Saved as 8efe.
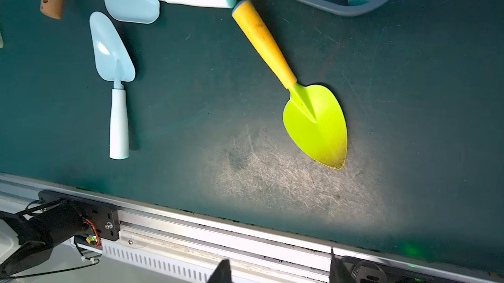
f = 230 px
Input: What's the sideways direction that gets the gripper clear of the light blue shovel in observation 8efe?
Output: right
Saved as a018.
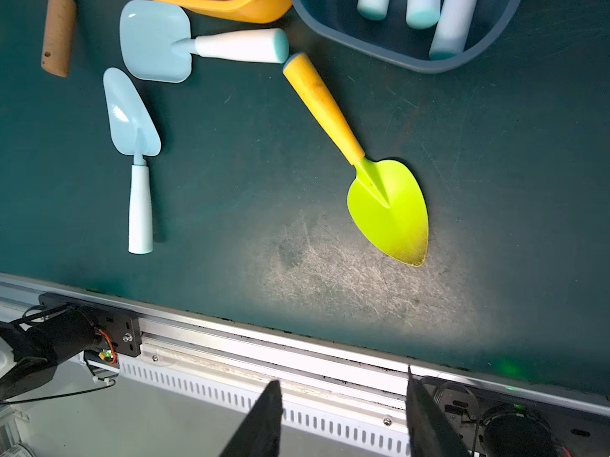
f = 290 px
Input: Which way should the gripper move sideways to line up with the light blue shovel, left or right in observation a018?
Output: left
